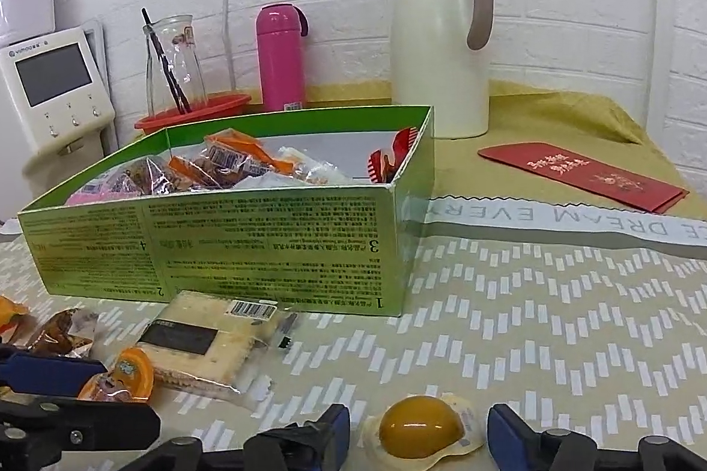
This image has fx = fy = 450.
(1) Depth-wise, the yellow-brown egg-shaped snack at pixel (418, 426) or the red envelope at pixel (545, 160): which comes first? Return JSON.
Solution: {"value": "yellow-brown egg-shaped snack"}
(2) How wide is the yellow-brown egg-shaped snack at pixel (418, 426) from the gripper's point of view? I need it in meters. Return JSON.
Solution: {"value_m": 0.029}
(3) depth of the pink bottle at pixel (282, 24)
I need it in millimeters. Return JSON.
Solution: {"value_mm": 525}
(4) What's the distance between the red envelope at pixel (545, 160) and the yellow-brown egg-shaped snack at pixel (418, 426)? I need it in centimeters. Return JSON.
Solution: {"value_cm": 38.6}
